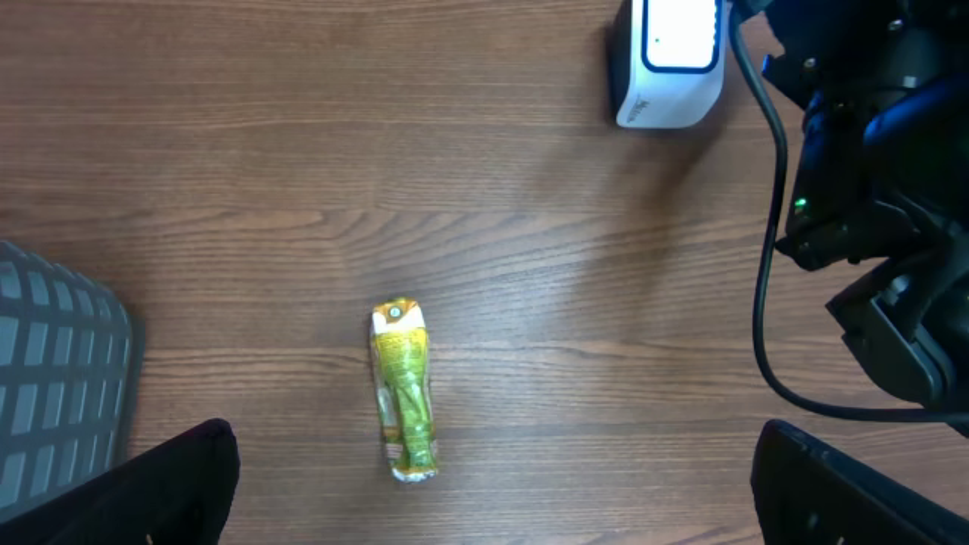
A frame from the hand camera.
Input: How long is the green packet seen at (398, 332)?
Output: Approximately 13.8 cm.
